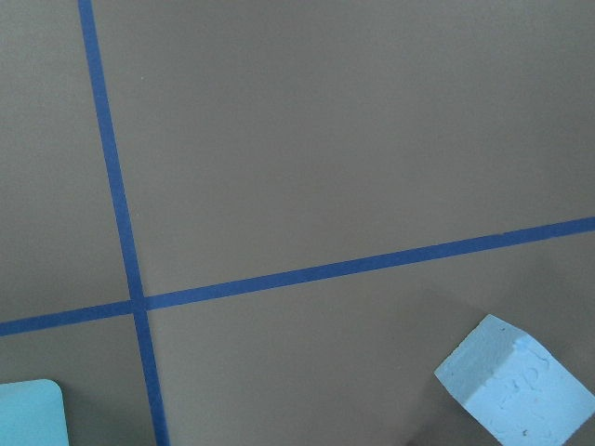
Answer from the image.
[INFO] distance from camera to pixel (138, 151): 0.318 metres
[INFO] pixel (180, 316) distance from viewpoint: 0.318 metres
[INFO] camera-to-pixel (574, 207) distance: 0.314 metres
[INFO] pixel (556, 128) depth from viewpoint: 0.314 metres
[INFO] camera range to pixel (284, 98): 0.316 metres
